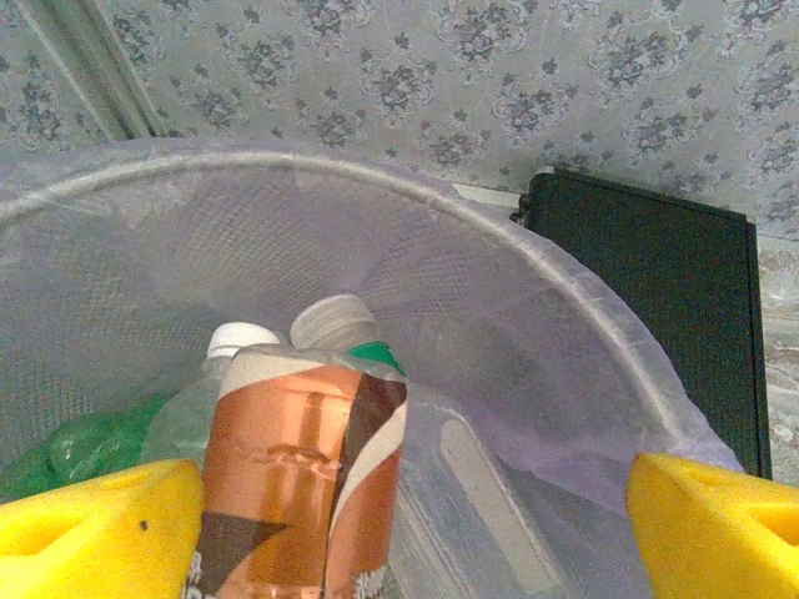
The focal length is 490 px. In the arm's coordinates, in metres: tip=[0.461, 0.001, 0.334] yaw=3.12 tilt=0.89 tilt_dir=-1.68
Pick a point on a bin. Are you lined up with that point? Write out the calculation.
Bin: at (524, 288)
Spot straight below the gripper: (393, 499)
Error right in the image ≈ 0.043 m
Error up in the image ≈ 0.065 m
Image right, in the arm's axes = (cos(yaw), sin(yaw)) = (cos(3.12), sin(3.12)) = (-1.000, 0.022)
Image up, in the arm's axes = (-sin(yaw), cos(yaw)) = (-0.022, -1.000)
Move = error right · image right + error up · image up = 0.043 · (-1.000, 0.022) + 0.065 · (-0.022, -1.000) = (-0.044, -0.064) m
Target = tip + move = (0.461, 0.001) + (-0.044, -0.064) = (0.417, -0.063) m
Distance to move = √((-0.044)² + (-0.064)²) = 0.078 m
Lined up (within 0.02 m)? 0.078 ≥ 0.02, so no
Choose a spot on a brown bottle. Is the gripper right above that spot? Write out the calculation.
Brown bottle: at (300, 473)
Spot straight below the gripper: (393, 499)
Error right in the image ≈ -0.026 m
Error up in the image ≈ 0.005 m
Image right, in the arm's axes = (cos(yaw), sin(yaw)) = (cos(3.12), sin(3.12)) = (-1.000, 0.022)
Image up, in the arm's axes = (-sin(yaw), cos(yaw)) = (-0.022, -1.000)
Move = error right · image right + error up · image up = -0.026 · (-1.000, 0.022) + 0.005 · (-0.022, -1.000) = (0.026, -0.006) m
Target = tip + move = (0.461, 0.001) + (0.026, -0.006) = (0.487, -0.005) m
Distance to move = √(0.026² + (-0.006)²) = 0.027 m
Lined up (within 0.02 m)? 0.027 ≥ 0.02, so no
